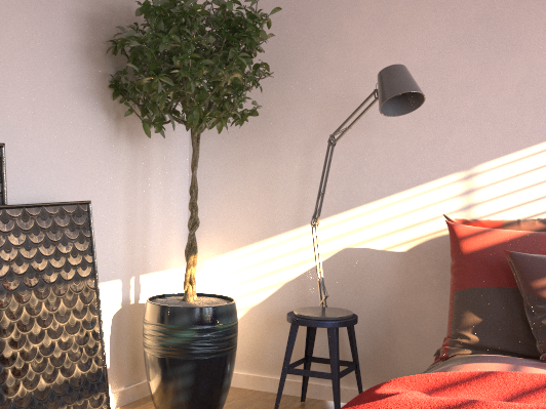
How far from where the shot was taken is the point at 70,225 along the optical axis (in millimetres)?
3699

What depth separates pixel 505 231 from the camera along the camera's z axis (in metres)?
3.64

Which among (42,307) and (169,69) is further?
(169,69)

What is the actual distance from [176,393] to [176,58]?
4.82ft

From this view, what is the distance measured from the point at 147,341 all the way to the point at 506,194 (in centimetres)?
177

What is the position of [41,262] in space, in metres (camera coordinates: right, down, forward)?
(-0.89, 0.23, 3.53)

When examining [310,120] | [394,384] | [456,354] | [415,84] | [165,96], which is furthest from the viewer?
[310,120]

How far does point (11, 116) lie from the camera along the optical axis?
3.62 metres

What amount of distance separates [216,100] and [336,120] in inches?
25.5

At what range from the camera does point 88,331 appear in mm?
3746

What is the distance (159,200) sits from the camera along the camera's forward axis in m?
4.61

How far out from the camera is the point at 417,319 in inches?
171

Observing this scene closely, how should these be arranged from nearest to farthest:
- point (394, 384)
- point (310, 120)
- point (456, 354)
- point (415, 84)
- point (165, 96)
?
1. point (394, 384)
2. point (456, 354)
3. point (415, 84)
4. point (165, 96)
5. point (310, 120)

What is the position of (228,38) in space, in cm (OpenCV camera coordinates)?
(-19, -73, 400)

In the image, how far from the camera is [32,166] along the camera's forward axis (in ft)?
12.3

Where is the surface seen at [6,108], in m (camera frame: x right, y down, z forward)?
(-1.04, -0.38, 3.59)

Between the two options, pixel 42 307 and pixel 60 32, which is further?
pixel 60 32

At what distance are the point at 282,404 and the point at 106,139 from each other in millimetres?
1537

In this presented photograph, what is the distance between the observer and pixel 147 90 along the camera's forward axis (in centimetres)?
408

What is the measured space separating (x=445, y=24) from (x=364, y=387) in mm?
1797

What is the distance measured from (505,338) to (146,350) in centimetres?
164

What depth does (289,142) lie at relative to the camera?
4587mm
